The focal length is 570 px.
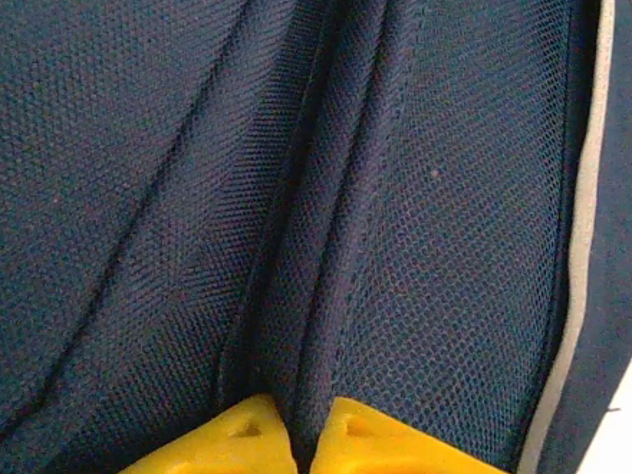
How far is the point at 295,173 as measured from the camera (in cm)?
9.5

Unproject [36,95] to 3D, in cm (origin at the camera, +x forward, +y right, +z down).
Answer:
(7.0, -3.5, -1.8)

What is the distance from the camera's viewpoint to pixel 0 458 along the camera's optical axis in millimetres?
71

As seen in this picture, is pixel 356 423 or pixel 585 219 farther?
pixel 585 219

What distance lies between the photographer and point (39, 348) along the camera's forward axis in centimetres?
7.4

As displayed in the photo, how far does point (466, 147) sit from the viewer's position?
0.112 meters

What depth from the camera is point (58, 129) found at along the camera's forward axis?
0.234 feet

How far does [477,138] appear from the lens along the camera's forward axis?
0.373 ft

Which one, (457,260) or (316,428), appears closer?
(316,428)

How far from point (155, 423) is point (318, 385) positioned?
0.085 feet

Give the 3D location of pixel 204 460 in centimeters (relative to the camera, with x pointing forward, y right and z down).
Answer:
(7.2, -1.4, 2.8)

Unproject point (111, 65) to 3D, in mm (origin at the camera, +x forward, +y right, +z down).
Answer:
(74, -28, -23)

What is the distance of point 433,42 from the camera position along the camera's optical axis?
0.109 m

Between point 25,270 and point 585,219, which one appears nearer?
point 25,270

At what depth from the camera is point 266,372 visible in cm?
9.0

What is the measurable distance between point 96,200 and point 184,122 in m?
0.017

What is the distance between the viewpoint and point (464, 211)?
112 millimetres

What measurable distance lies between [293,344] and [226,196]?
0.082 feet

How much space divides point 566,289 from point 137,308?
0.094 m

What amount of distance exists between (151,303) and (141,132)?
2.5 centimetres
